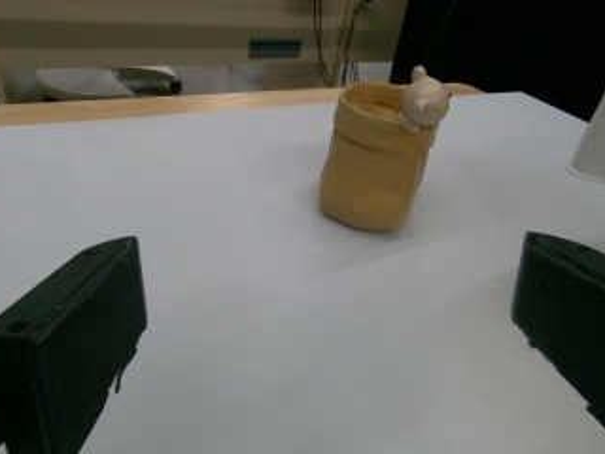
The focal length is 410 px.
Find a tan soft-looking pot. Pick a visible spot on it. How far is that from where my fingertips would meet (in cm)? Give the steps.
Where the fingertips would meet: at (320, 254), depth ≈ 11.4 cm
Tan soft-looking pot: at (375, 161), depth ≈ 25.3 cm
Ahead = object depth - fingertip depth = 25.3 - 11.4 = 13.9 cm
Right of the fingertips ≈ 4.5 cm
Down from the fingertips ≈ -4.8 cm
Straight-line distance = √(ahead² + right² + down²) = √(13.9² + 4.5² + (-4.8)²) = 15.4 cm
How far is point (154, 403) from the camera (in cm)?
16.8
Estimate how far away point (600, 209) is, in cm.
35.2
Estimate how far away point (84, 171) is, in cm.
29.6
